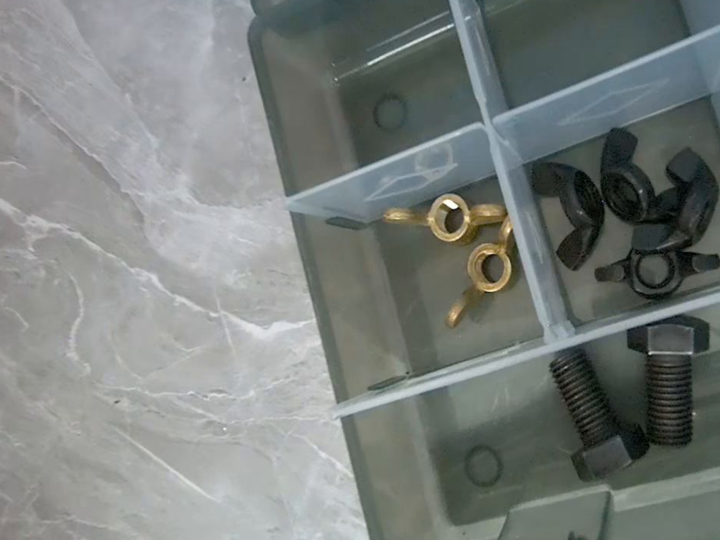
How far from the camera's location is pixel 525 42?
0.198 metres

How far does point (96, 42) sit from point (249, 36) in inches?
5.78

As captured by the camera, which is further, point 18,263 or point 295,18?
point 18,263

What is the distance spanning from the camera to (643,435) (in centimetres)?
16.3

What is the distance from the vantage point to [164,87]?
28.9cm

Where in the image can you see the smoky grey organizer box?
(674,528)

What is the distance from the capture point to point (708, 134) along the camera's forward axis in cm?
16.4

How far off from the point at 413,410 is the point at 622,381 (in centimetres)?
8.4

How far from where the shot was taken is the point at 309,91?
22.3cm

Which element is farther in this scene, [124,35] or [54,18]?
[54,18]

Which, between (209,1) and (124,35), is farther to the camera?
(124,35)

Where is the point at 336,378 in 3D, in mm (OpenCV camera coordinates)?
(-6, 33, 178)

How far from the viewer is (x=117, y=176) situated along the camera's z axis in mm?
301

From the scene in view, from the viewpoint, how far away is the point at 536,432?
0.624 feet

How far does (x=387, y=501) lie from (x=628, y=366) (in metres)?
0.097

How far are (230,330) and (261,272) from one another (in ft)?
0.100

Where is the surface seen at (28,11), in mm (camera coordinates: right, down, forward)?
(-168, -128, 334)

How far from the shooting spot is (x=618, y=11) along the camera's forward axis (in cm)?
18.1
